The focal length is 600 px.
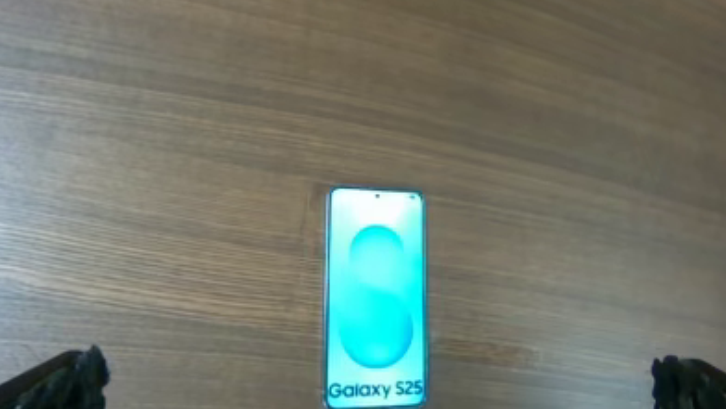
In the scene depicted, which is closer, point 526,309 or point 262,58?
point 262,58

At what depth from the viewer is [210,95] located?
0.40 m

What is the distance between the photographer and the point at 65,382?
0.09 metres

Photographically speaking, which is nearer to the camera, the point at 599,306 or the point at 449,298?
the point at 449,298

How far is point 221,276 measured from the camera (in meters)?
0.39

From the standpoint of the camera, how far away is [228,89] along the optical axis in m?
0.41

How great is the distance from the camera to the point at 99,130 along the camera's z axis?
0.38 meters

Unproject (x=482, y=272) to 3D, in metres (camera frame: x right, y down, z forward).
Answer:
(0.088, 0.050, 0.440)

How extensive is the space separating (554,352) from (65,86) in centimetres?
38.2

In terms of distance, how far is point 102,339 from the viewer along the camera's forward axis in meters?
0.36

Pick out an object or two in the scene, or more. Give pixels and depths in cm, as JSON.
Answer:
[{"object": "phone", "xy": [376, 298], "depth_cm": 40.9}]

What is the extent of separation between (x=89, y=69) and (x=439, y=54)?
0.25m

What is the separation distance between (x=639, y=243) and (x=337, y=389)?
0.28 meters

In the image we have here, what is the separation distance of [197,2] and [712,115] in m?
0.46

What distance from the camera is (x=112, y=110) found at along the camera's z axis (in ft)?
1.25

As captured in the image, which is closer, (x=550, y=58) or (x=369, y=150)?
(x=369, y=150)

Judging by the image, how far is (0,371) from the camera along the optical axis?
13.53 inches

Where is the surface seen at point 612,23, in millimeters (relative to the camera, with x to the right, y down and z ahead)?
(221, -161, 514)
